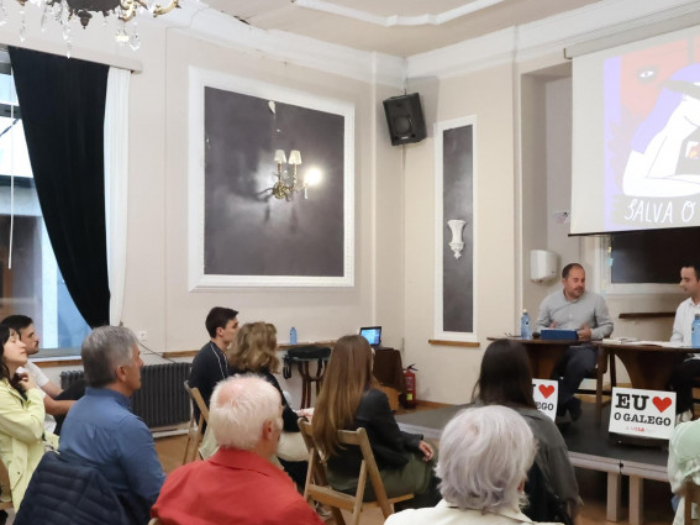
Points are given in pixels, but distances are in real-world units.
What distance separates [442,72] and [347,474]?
5.65m

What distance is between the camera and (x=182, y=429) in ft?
21.5

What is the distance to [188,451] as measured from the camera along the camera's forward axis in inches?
186

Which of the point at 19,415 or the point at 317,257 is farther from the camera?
the point at 317,257

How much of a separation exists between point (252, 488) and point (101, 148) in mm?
4897

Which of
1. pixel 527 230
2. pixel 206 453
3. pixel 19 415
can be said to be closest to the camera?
pixel 19 415

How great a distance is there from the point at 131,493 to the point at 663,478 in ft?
8.68

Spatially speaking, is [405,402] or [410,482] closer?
[410,482]

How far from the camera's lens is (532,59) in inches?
295

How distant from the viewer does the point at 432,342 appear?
8085 millimetres

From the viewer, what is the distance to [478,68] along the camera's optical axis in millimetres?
7825

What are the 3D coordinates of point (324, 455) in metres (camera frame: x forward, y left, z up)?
(3.38, 0.12, -0.87)

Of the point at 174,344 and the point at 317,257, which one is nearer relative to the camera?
the point at 174,344

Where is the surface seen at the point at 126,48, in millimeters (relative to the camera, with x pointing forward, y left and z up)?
(6277, 1860, 1773)

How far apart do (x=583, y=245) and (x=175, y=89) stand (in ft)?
13.9

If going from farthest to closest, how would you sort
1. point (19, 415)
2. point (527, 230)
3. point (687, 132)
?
point (527, 230) → point (687, 132) → point (19, 415)

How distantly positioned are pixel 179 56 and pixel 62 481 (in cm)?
512

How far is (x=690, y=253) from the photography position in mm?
8417

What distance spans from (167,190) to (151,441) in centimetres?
433

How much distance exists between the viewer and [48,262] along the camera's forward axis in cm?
606

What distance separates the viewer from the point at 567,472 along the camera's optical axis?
2.79m

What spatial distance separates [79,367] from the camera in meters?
6.12

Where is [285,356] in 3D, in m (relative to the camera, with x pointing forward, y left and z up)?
(7.19, 0.62, -0.90)
